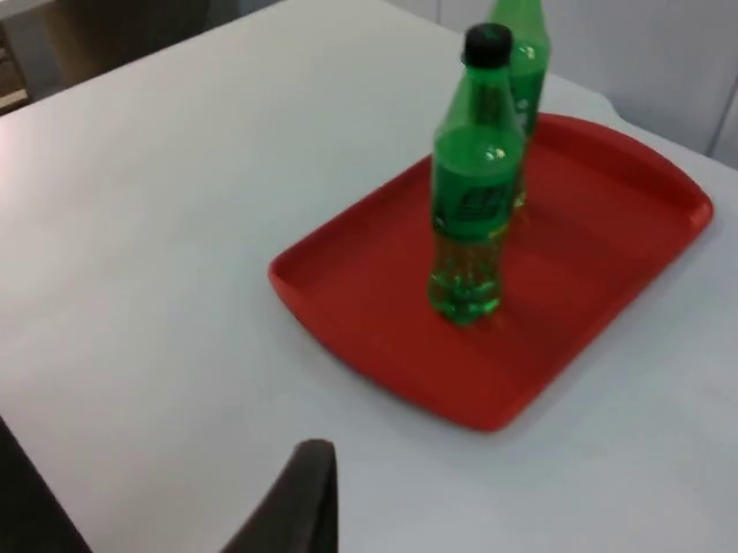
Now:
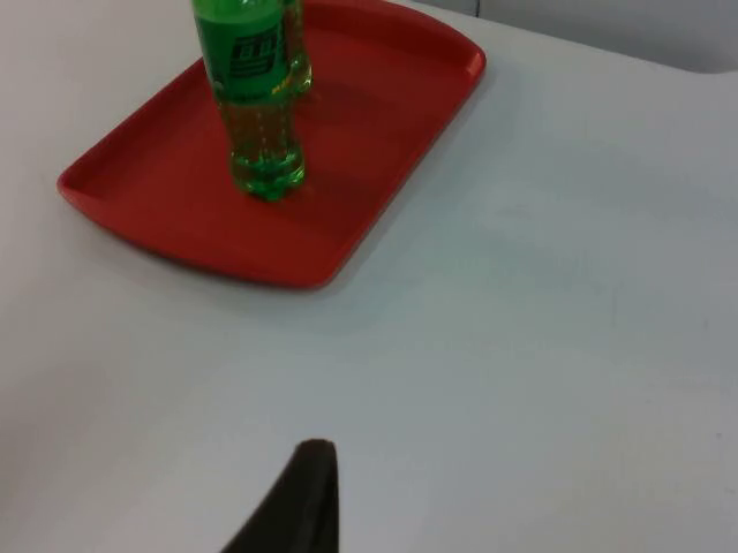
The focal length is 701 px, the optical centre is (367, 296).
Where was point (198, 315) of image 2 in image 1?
[373, 434]
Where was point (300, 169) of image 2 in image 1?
[495, 299]
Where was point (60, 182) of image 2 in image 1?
[271, 267]
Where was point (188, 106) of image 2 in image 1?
[399, 208]
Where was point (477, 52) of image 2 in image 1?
[705, 202]
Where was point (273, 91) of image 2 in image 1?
[490, 235]
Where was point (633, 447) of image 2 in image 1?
out of view
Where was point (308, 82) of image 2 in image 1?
[521, 204]
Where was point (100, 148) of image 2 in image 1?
[314, 239]
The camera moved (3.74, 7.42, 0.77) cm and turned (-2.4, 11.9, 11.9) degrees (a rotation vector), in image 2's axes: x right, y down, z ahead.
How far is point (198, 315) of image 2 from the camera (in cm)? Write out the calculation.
In image 1: (373, 434)
Lens distortion: small
With the camera's turn undone = (373, 434) rotated by (2.4, -11.9, -11.9) degrees = (253, 417)
Disparity in y = 417 - 315 = 102 px
Pixels from centre = 417 - 296 = 121 px
Depth = (focal length * move down - pixels from centre * move ahead) / disparity = (701 * 7.42 - 121 * 0.77) / 102 = (5201.42 - 93.17) / 102 = 5108.25 / 102 = 50.1 cm
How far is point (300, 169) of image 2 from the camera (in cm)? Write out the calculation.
In image 1: (495, 299)
Lens distortion: small
With the camera's turn undone = (495, 299) rotated by (2.4, -11.9, -11.9) degrees = (344, 259)
Disparity in y = 259 - 169 = 90 px
Pixels from centre = 259 - 296 = -37 px
Depth = (focal length * move down - pixels from centre * move ahead) / disparity = (701 * 7.42 - (-37) * 0.77) / 90 = (5201.42 - (-28.49)) / 90 = 5229.91 / 90 = 58.1 cm
